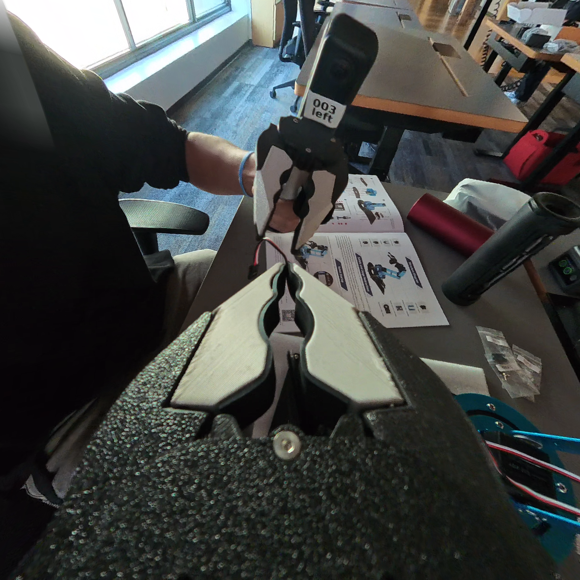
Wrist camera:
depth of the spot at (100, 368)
Depth: 35.7 cm.
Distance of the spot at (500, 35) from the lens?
Close to 222.1 cm.
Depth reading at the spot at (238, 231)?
46.8 cm, roughly.
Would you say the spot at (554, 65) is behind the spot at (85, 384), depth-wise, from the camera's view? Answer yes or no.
yes
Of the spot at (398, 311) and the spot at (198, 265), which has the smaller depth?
It's the spot at (398, 311).
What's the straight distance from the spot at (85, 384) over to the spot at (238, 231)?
Straight line: 33.4 cm.
